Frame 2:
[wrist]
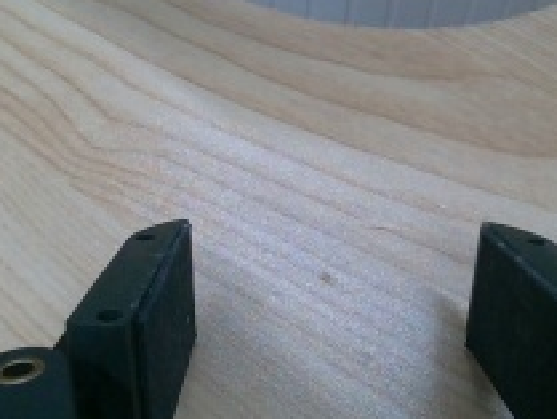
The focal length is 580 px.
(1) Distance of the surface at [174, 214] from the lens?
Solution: 121mm.
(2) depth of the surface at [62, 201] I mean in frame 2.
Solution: That's 123mm.
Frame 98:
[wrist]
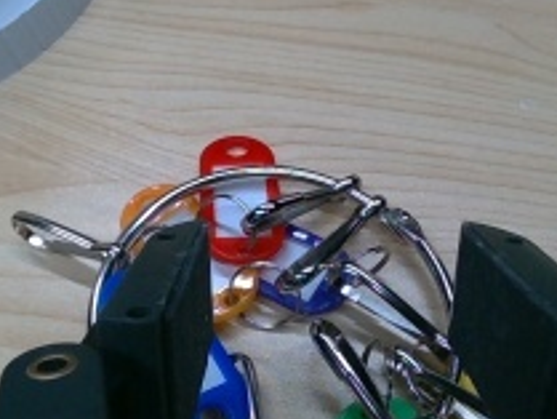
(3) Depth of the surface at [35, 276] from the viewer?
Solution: It's 157mm away.
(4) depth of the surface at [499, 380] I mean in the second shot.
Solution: 83mm, roughly.
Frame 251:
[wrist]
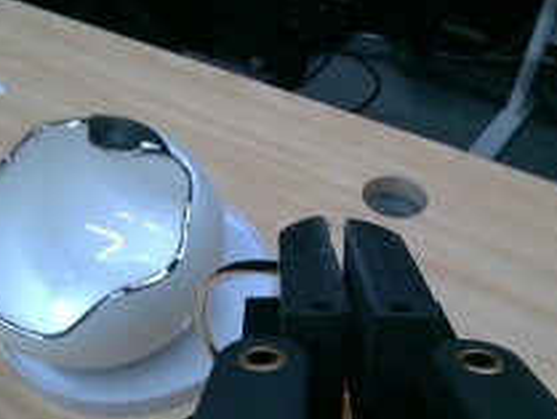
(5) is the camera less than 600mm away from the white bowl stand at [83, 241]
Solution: yes
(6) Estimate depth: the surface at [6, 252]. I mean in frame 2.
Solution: About 117mm.
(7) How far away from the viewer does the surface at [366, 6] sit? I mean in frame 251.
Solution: Close to 2009mm.
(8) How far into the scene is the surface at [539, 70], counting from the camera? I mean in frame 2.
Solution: I'd say 143mm.
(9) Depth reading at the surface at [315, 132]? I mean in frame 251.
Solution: Estimated at 502mm.
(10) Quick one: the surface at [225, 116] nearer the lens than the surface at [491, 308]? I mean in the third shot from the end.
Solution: no
